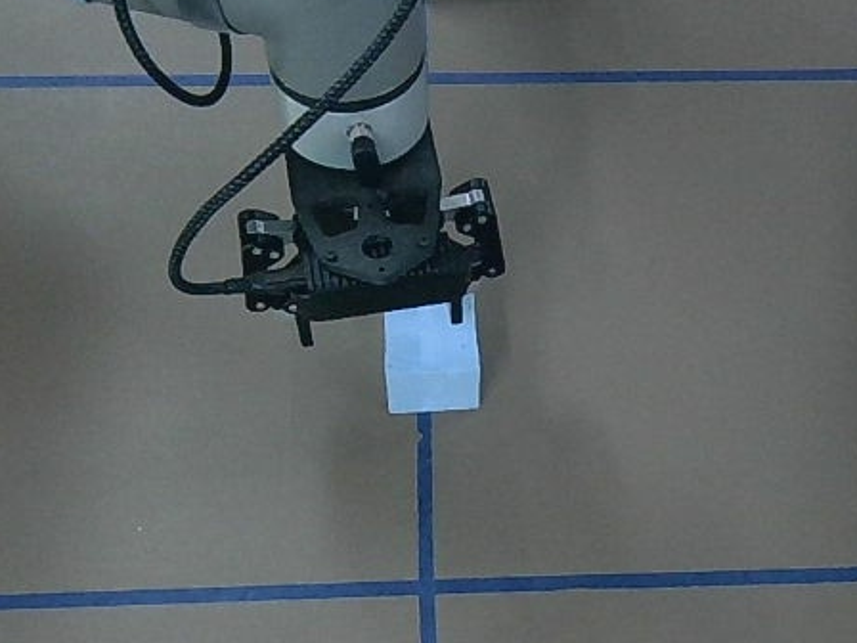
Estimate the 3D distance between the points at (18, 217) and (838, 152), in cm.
59.8
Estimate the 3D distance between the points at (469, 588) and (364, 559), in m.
0.07
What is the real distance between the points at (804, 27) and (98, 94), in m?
0.54
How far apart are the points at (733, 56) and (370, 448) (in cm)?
42.5
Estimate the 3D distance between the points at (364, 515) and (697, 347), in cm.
25.9
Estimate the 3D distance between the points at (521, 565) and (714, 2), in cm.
49.3
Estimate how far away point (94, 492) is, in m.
0.85
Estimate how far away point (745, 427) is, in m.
0.89
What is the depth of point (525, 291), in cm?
92.4
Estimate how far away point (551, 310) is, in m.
0.92
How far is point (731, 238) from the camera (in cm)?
95.9
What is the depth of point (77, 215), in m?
0.93
